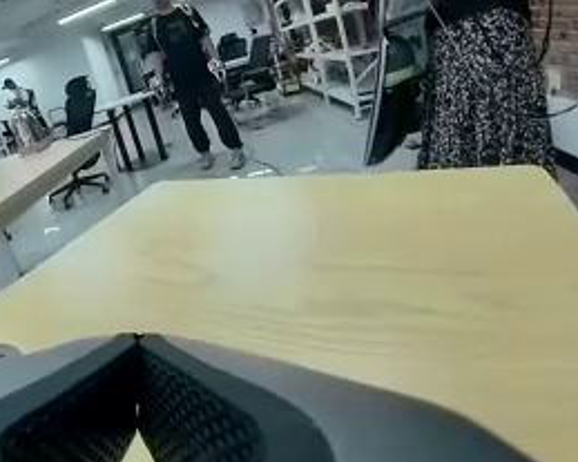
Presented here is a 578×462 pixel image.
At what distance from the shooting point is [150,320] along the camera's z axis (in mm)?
280

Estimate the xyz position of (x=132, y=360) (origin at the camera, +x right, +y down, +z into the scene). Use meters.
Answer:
(-0.046, 0.043, 0.098)

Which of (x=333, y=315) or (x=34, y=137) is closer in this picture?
(x=333, y=315)

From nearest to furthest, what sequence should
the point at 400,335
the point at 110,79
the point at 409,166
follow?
the point at 400,335
the point at 409,166
the point at 110,79

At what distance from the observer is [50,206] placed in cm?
263.2

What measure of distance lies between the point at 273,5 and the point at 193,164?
3.204m

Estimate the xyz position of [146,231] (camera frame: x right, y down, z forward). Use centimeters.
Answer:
(-18.8, 0.4, 42.9)

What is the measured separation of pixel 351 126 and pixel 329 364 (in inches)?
123.05

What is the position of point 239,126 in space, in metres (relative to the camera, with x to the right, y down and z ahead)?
(-0.548, -1.276, 4.036)

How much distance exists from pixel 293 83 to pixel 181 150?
253.8cm

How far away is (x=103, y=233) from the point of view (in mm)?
433

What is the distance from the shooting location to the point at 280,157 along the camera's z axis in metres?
2.766

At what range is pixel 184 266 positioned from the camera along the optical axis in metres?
0.348

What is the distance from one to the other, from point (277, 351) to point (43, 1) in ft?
17.767

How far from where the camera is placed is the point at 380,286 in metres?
0.298

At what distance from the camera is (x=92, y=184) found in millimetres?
2847

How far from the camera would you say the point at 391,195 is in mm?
429

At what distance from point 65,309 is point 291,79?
17.893ft

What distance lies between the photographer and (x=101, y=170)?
10.046 feet

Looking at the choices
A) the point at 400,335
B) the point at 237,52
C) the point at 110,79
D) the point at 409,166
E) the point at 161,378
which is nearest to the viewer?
the point at 161,378

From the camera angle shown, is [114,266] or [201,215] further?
[201,215]

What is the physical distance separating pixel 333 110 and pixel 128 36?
10.158 feet

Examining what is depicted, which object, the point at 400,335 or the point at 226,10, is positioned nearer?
the point at 400,335
